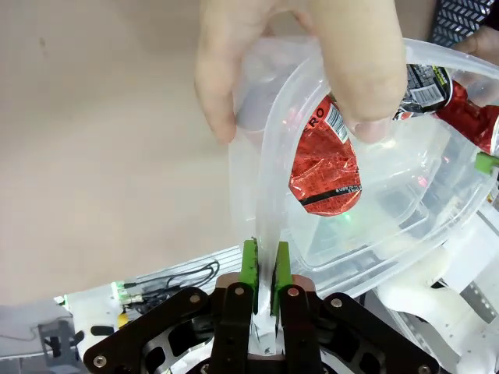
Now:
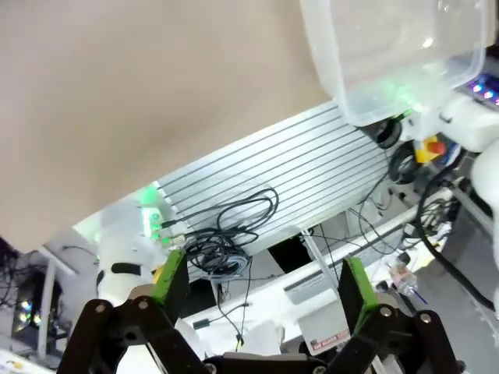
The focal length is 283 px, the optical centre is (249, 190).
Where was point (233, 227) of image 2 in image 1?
[176, 286]
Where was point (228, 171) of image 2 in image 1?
hidden
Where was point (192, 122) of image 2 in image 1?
[188, 242]
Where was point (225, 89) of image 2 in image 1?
[220, 224]
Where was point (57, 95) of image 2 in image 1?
[81, 212]
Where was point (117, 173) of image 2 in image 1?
[116, 268]
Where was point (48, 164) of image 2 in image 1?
[56, 256]
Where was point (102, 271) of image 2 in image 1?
[82, 330]
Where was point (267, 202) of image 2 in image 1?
[209, 270]
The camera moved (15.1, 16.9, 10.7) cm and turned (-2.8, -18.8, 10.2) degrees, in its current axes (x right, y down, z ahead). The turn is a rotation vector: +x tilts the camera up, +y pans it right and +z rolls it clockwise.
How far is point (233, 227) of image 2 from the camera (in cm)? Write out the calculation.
Match in image 1: (176, 286)
Lens distortion: too large to triangulate
Estimated depth ≈ 75.0 cm
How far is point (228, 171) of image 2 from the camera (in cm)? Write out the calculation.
Match in image 1: hidden, so can't triangulate
Estimated depth ≈ 64.7 cm
